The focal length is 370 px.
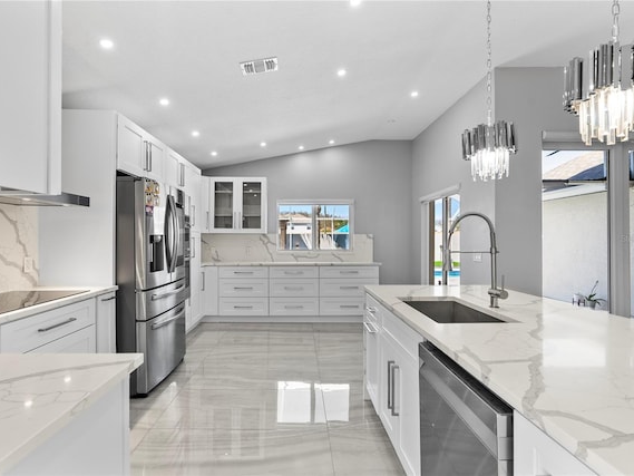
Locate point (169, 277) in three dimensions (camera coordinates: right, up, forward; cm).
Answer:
(-132, -35, 327)

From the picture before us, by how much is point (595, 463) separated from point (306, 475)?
1685 mm

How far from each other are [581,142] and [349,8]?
2.80 meters

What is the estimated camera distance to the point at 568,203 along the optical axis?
3926mm

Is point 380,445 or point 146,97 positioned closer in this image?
point 380,445

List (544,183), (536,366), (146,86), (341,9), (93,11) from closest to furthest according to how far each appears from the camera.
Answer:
(536,366) → (93,11) → (341,9) → (146,86) → (544,183)

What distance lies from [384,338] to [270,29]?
220cm

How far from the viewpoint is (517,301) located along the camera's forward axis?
211 cm

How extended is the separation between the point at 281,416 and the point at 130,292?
4.86 ft

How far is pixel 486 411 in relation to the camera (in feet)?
3.20

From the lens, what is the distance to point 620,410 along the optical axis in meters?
0.77

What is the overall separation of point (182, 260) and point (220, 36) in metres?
2.06

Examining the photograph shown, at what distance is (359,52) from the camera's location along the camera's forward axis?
10.3 ft

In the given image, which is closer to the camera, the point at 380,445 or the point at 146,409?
the point at 380,445

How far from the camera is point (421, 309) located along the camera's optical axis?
2.28 meters

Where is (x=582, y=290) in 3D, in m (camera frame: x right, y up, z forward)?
(2.72, -0.54, 3.91)

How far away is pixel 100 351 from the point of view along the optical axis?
101 inches

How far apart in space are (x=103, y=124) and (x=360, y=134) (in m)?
3.84

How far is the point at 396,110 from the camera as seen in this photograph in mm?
4821

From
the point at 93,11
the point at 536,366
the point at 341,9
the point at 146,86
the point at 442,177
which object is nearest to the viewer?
the point at 536,366

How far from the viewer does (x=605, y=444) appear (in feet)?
2.11

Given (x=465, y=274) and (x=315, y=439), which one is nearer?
(x=315, y=439)

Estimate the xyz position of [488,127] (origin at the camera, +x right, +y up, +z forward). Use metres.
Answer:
(1.05, 0.68, 2.31)
